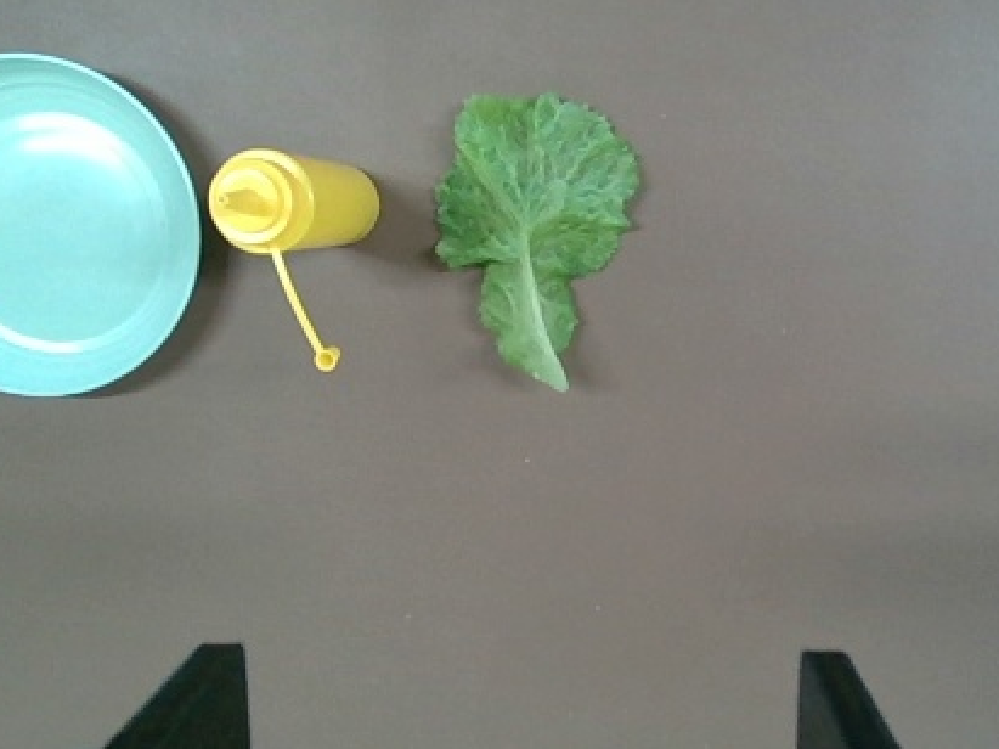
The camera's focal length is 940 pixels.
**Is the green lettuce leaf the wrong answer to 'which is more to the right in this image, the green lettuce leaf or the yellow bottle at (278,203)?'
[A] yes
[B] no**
B

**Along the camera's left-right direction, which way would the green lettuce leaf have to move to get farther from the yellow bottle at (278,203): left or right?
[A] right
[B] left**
A

